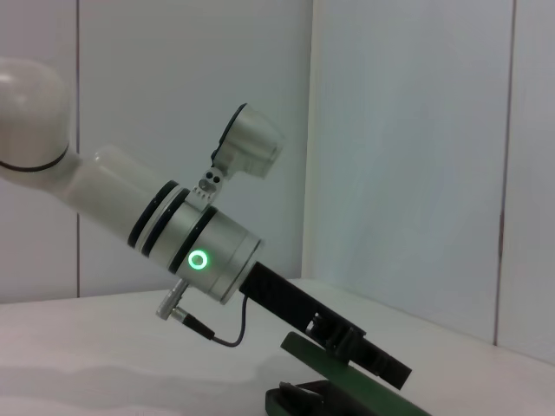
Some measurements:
Work out how far the point at (337, 337) is from the camera's viewpoint. Answer: 356 mm
Work out how far the point at (134, 95) is from the camera's viewpoint. Answer: 775 mm
Work out how far the point at (213, 16) is from the camera's viewpoint. Answer: 815 mm
Work out how far the point at (233, 373) is from the camera's viewpoint. Answer: 522 mm
Work out how far the point at (446, 100) is from the camera's viewpoint. Answer: 651 mm
Work out how far the point at (524, 223) is from the camera's viewpoint. Answer: 563 mm
distance from camera to the point at (478, 290)? Answer: 620 mm
Distance, the point at (446, 100) to the point at (233, 373)? Answer: 409 mm
